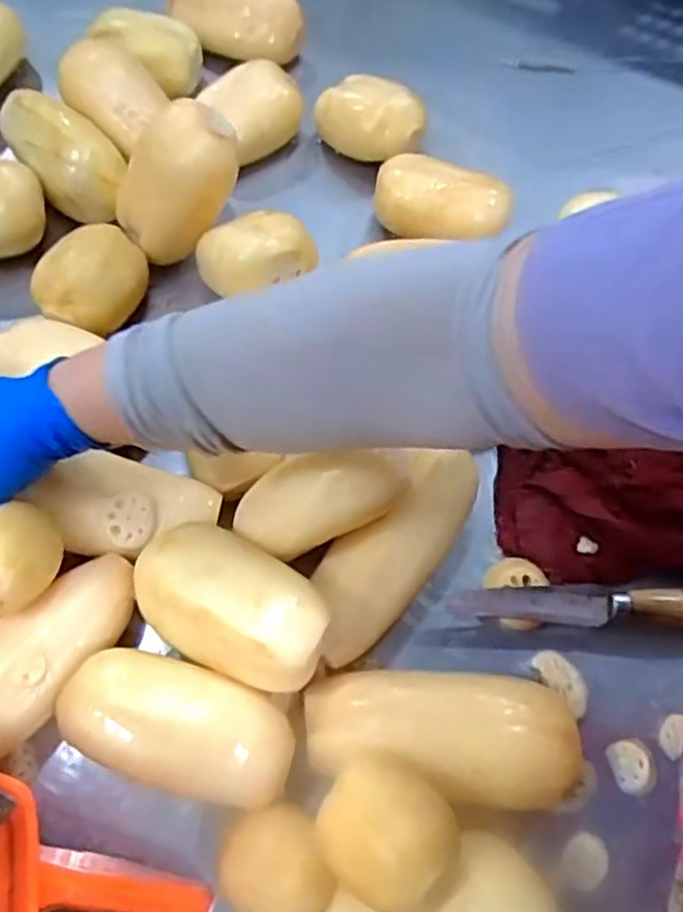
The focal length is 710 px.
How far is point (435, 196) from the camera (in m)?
0.588
